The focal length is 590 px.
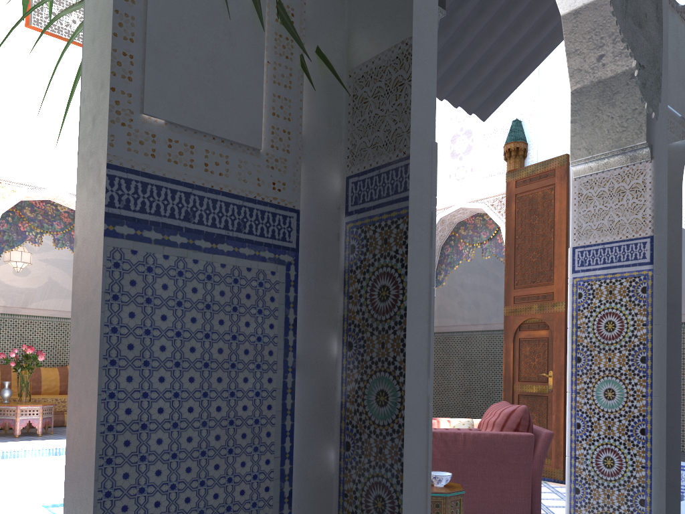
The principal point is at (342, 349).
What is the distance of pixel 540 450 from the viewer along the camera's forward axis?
9.99 feet

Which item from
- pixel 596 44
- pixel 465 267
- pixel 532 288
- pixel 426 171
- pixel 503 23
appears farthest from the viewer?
pixel 465 267

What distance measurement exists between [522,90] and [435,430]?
3404 millimetres

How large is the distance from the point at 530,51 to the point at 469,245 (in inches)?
119

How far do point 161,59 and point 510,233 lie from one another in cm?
418

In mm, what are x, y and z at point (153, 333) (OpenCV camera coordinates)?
(-351, -30, 1087)

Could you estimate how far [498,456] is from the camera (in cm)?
299

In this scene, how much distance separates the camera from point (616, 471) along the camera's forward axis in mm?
1952

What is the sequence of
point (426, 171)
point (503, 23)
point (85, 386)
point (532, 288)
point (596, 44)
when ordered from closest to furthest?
point (85, 386)
point (426, 171)
point (596, 44)
point (503, 23)
point (532, 288)

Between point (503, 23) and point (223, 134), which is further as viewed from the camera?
point (503, 23)

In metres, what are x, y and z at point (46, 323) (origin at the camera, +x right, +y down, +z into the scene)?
(-3.71, -0.33, 7.34)

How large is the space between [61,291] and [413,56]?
7.34m

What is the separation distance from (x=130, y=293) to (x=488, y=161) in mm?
4693

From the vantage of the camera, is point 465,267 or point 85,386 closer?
point 85,386

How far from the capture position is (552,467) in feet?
14.6

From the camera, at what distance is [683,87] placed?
2795mm

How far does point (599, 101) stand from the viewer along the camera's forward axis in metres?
2.02

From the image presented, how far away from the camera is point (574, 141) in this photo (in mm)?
2080

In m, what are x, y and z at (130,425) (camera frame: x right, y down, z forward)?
(-0.38, 0.14, 1.06)

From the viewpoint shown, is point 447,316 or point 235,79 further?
point 447,316

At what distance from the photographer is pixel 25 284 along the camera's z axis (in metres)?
7.19

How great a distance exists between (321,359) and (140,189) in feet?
1.76

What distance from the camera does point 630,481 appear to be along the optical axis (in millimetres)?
1918
